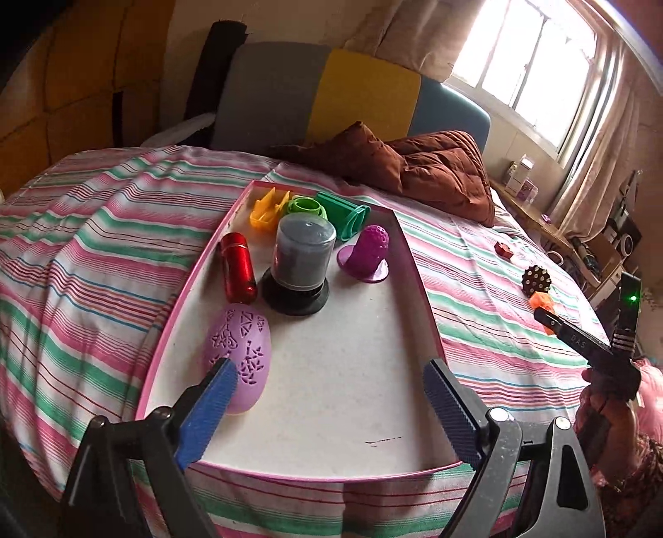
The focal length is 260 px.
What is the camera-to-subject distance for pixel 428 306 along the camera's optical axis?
20.4 cm

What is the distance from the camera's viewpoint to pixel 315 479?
9.9 cm

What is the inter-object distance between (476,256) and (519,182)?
3.274 ft

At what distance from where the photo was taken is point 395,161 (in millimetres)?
423

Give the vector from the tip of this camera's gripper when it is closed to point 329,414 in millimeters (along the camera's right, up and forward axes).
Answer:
(1, -47, 22)

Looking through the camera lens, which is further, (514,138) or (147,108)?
(514,138)

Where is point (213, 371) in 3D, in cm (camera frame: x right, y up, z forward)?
(-4.8, -3.5, 9.5)

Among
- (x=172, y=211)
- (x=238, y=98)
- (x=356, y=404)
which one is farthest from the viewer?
(x=238, y=98)

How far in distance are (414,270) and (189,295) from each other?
202 mm

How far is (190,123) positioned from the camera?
2.080ft

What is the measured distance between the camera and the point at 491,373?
21.0cm

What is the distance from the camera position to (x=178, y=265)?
211mm

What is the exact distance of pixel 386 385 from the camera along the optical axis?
17.7cm

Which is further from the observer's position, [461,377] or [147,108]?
[147,108]

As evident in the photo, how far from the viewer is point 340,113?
0.786 metres

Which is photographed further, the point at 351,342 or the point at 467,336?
the point at 467,336

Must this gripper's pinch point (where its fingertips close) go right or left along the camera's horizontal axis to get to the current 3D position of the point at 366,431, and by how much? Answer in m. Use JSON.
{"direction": "right", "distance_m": 0.025}

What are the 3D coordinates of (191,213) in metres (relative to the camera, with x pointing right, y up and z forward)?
(-0.168, 0.092, 0.269)

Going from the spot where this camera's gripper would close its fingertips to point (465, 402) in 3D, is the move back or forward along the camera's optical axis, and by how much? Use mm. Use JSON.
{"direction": "back", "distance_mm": 55}

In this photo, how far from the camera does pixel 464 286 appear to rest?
308 millimetres

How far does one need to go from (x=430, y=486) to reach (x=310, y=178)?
436 mm

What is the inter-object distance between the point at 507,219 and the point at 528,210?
57.2 cm

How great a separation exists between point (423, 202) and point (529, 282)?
10.31 inches

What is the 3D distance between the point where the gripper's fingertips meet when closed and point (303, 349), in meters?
0.055

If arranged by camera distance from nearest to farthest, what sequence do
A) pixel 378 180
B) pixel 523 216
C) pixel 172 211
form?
pixel 172 211, pixel 378 180, pixel 523 216

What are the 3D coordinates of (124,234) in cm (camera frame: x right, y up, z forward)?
(-23.7, 6.3, 21.8)

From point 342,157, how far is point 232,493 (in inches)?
18.33
